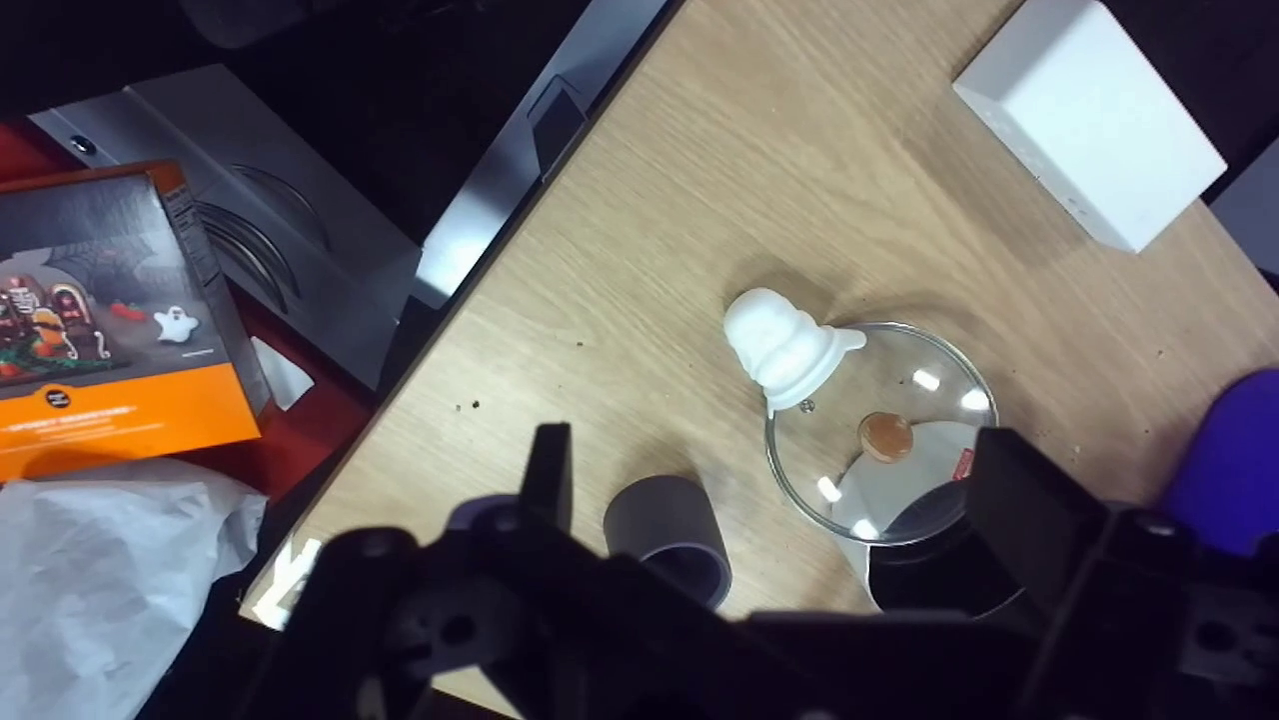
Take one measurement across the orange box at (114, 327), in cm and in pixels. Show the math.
True span ≈ 26.9 cm
Endpoints: (87, 170), (138, 458)
Apparent span = √((138 − 87)² + (458 − 170)²) = 292 px
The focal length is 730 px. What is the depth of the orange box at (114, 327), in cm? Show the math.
Distance from the camera = focal length × true span ÷ apparent span = 730 × 26.9 ÷ 292 = 67.2 cm
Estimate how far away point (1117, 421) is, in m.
0.670
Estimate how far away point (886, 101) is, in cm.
50.1
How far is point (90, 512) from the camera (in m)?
0.666
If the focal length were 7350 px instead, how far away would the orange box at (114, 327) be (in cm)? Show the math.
Distance from the camera = focal length × true span ÷ apparent span = 7350 × 26.9 ÷ 292 = 677.1 cm
